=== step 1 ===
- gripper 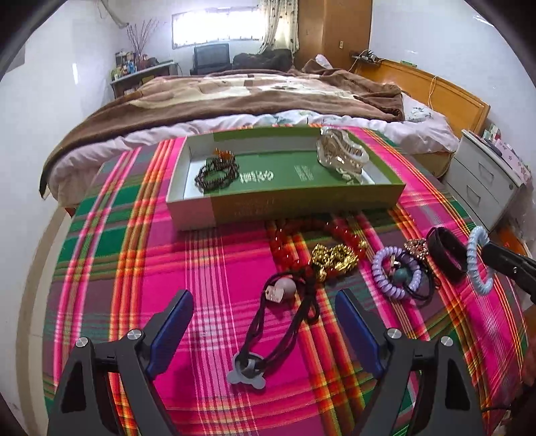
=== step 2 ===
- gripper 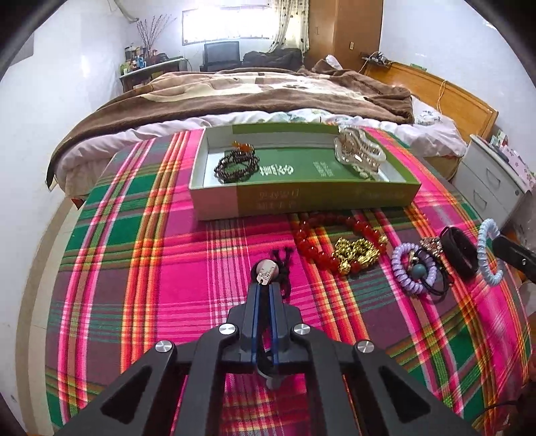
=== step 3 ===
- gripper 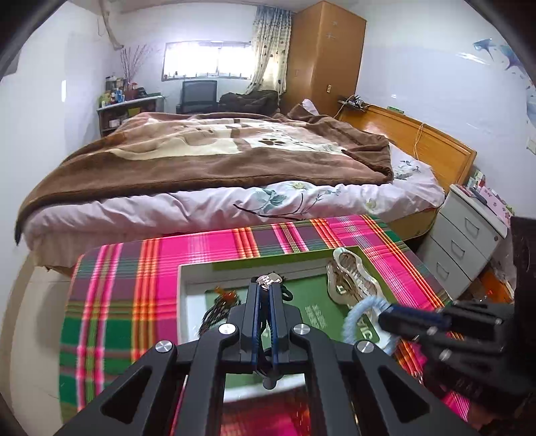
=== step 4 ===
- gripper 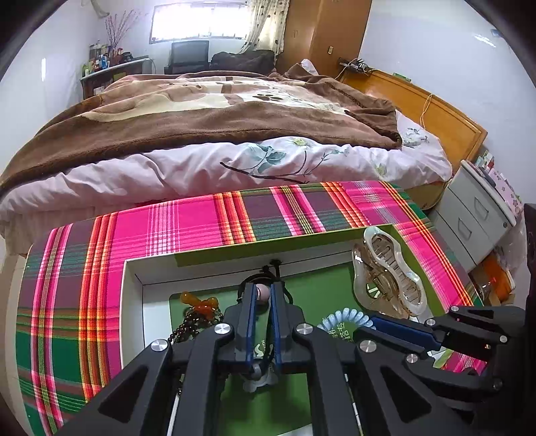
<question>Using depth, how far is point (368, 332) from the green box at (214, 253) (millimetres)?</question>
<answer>Estimated: 115 mm.</answer>
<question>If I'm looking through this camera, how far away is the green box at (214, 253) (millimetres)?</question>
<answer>About 139 mm.</answer>
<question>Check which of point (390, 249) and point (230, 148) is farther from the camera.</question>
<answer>Point (230, 148) is further.</answer>
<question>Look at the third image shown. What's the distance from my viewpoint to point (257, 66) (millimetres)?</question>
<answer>Depth: 1873 mm.</answer>
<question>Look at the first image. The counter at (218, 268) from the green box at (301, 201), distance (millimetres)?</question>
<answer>Looks like 91 mm.</answer>
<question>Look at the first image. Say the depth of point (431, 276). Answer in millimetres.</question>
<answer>Its depth is about 148 mm.</answer>
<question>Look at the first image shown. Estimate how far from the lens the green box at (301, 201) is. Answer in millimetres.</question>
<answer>I'd estimate 177 mm.</answer>
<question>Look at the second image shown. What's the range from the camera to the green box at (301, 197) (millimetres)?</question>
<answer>That's 174 mm.</answer>
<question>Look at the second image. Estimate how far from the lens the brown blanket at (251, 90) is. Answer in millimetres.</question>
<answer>Somewhere near 715 mm.</answer>
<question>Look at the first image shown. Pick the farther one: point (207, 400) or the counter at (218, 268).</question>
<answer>The farther one is the counter at (218, 268).</answer>
